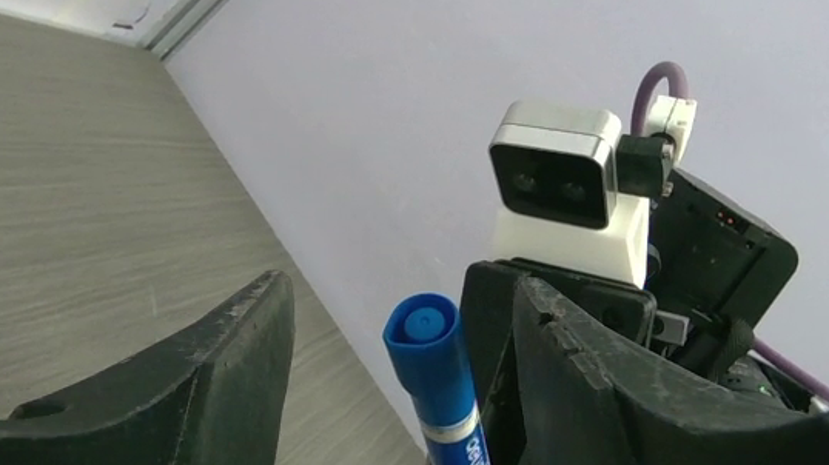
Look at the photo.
Input: Jaw opening for the blue cap near <424, 327> (cm)?
Output: 1.6 cm.
Input: Looking at this photo, what's the depth of the blue cap near <424, 327> (cm)?
Output: 14.1 cm.
